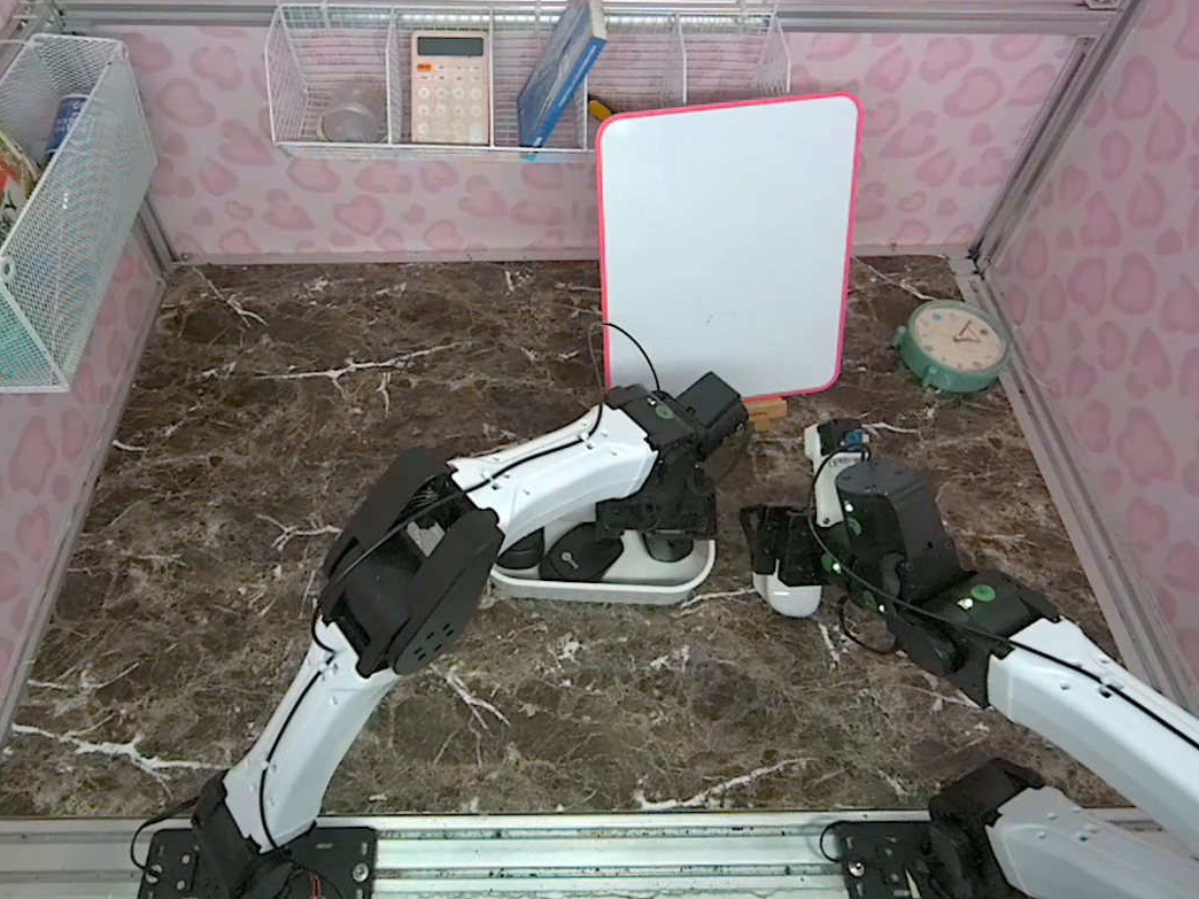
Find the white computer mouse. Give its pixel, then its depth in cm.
(794, 601), 89.8 cm
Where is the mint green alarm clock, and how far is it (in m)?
(949, 347), 1.090 m
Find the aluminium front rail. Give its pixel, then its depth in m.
(750, 870), 0.763 m
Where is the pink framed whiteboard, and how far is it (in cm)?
(727, 241), 91.3 cm
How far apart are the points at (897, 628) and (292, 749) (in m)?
0.445
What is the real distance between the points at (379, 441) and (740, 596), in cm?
45.0
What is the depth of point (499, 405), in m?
1.066
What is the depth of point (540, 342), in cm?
113.9
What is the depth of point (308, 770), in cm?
61.5
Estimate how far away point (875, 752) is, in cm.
81.5
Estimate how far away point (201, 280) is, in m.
1.218
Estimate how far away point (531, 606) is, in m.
0.910
